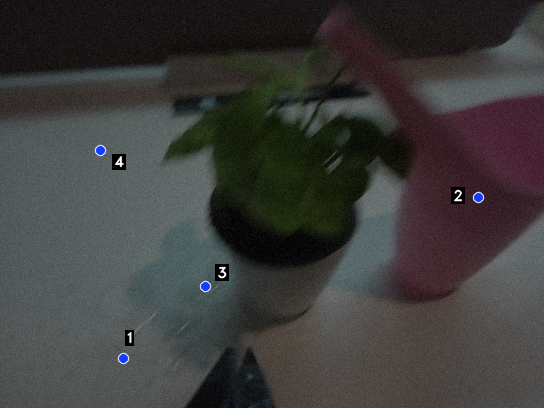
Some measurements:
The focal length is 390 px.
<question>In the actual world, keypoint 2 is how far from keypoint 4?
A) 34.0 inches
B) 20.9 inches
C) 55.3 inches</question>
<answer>B)</answer>
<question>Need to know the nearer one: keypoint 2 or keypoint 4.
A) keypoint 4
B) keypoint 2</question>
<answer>B)</answer>
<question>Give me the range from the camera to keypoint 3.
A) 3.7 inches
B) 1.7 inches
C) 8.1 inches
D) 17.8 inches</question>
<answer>D)</answer>
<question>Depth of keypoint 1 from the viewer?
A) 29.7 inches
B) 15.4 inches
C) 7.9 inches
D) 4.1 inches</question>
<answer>B)</answer>
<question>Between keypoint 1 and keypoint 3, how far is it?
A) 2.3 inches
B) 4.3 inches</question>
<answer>B)</answer>
